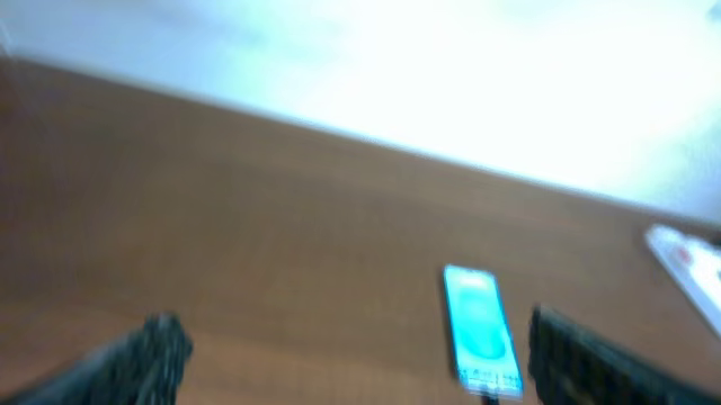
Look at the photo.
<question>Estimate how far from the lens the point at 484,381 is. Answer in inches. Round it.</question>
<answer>About 14 in</answer>
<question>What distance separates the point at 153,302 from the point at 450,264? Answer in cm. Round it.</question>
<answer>About 34 cm</answer>
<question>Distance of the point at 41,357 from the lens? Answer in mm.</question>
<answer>About 286 mm</answer>
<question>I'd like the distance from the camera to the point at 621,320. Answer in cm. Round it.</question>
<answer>About 48 cm</answer>
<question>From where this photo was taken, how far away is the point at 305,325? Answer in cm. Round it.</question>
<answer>About 36 cm</answer>
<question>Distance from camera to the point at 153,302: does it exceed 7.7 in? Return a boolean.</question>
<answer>True</answer>
